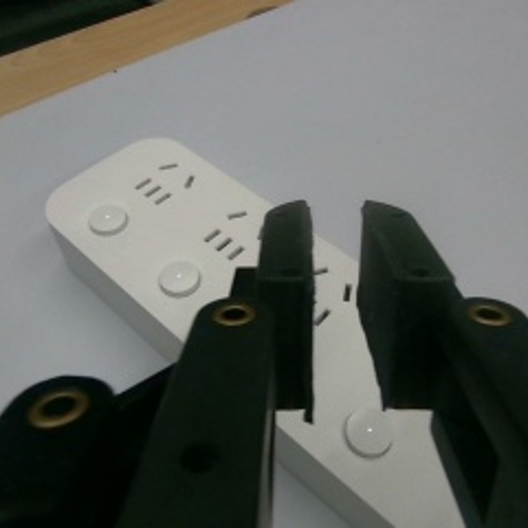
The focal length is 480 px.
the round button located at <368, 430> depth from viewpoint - 145 millimeters
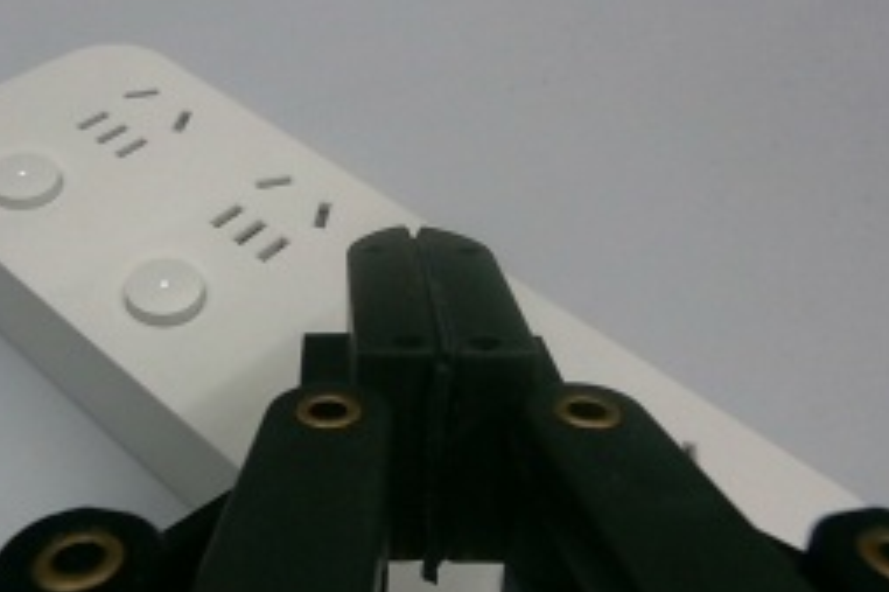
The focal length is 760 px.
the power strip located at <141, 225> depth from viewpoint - 154 millimeters
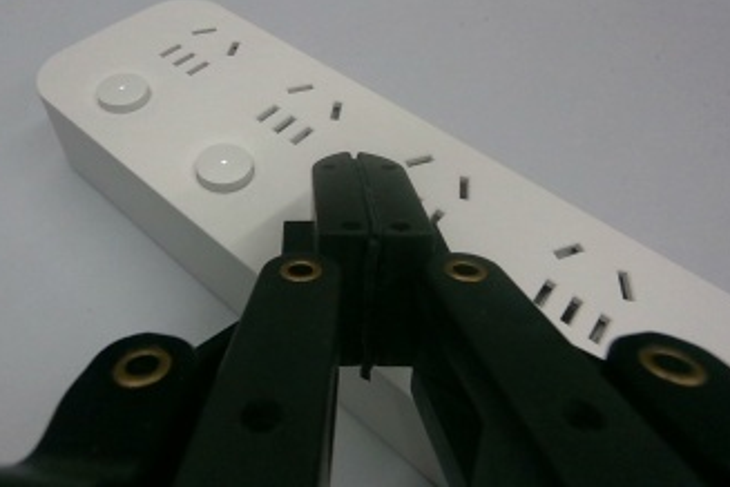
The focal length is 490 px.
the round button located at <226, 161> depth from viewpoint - 125 millimeters
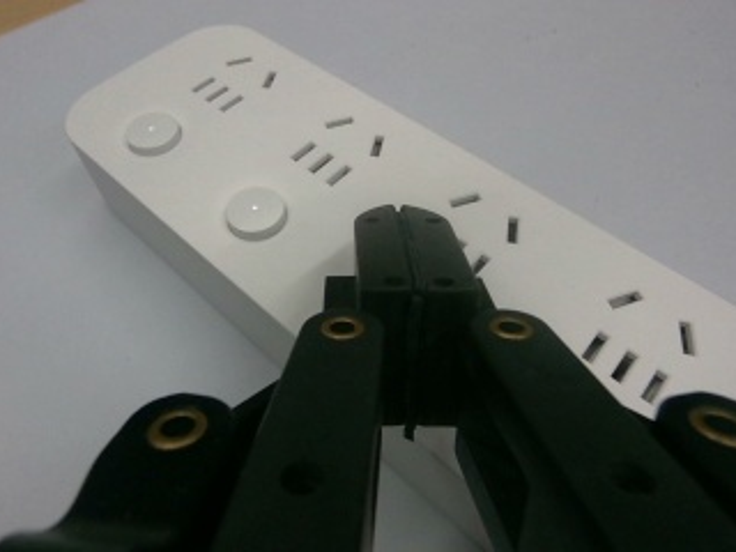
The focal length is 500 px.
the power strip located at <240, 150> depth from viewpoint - 135 millimeters
